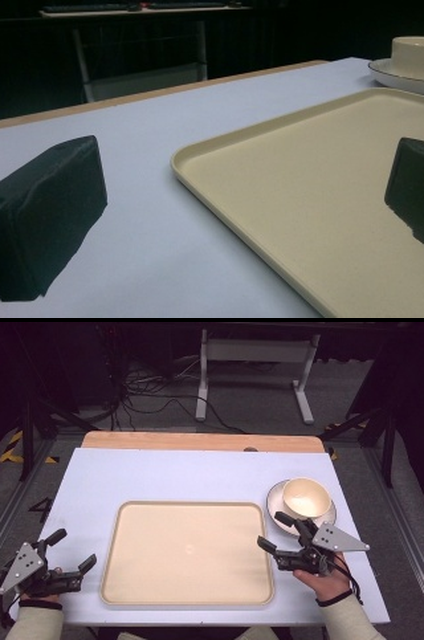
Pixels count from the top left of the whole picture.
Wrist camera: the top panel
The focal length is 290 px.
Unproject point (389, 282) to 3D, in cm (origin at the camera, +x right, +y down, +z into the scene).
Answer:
(10.0, 7.0, 15.5)

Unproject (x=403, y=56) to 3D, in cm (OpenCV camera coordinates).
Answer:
(31.3, -16.8, 45.0)

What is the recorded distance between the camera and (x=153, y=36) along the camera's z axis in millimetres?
1811

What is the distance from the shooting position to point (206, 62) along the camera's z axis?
1834 millimetres

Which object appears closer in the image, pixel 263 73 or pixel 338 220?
pixel 338 220

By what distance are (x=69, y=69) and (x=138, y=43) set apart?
1.478 ft

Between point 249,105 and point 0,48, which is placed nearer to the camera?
point 249,105

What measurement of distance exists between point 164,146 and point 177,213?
0.369 ft

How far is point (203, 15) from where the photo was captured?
1.272 m

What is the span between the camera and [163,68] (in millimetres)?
1909

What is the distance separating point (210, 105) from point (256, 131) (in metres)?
0.125

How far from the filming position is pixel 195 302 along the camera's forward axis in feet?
0.498

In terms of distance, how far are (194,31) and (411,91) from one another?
1681 millimetres

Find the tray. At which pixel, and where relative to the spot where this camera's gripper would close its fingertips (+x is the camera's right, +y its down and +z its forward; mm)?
(317,173), offset (79, 6, 143)

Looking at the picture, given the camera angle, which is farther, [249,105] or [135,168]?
[249,105]

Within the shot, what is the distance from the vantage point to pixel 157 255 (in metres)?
0.181

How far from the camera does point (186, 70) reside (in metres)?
1.817

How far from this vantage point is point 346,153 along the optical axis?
0.285 m
